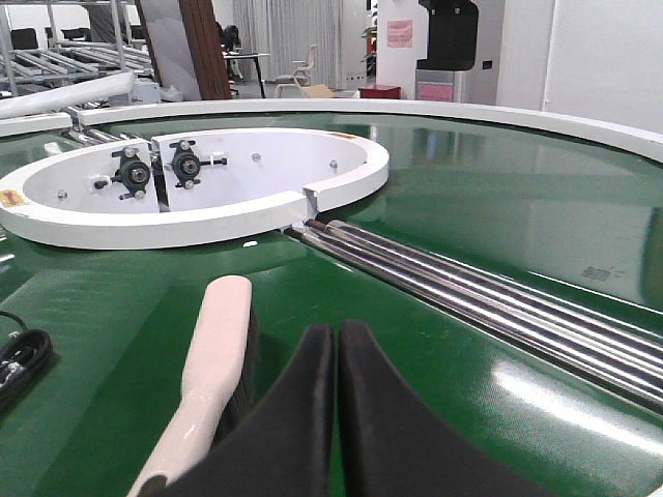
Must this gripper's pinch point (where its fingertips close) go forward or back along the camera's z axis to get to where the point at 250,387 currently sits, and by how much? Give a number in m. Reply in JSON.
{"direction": "forward", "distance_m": 0.227}

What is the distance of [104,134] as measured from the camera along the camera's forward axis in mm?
1369

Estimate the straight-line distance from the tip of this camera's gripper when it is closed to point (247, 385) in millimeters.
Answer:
235

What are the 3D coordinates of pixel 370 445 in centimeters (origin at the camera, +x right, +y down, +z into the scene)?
(0.5, 2.9, 7.0)

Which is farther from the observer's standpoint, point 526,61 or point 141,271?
point 526,61

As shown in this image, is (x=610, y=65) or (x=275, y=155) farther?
(x=610, y=65)

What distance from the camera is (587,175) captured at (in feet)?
2.909

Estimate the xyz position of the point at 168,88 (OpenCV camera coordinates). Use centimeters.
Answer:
(-70.4, -61.4, 218.9)

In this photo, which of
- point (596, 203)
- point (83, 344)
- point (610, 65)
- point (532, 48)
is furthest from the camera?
point (532, 48)

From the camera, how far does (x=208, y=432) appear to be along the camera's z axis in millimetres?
257

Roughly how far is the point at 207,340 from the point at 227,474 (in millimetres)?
293

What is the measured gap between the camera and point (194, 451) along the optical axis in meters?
0.234

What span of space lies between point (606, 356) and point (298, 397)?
0.398 metres

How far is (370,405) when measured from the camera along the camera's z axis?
0.264ft

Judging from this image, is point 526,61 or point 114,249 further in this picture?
point 526,61

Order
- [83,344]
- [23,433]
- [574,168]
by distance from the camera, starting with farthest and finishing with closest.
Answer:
[574,168] > [83,344] > [23,433]

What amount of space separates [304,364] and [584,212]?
715 millimetres

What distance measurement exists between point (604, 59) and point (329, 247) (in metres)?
3.155

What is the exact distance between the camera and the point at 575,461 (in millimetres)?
312

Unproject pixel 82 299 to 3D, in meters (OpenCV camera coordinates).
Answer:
(-0.251, 0.068, 0.515)

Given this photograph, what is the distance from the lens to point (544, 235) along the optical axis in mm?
646

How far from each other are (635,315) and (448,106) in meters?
1.098

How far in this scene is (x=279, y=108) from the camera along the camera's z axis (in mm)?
1674

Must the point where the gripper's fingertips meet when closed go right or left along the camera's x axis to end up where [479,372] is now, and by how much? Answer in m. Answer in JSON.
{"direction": "right", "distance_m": 0.111}

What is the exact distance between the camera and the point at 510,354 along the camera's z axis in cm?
41.3

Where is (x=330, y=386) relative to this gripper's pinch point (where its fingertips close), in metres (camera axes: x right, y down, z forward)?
(-0.001, 0.001, -0.019)

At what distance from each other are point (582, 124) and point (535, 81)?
8.285 feet
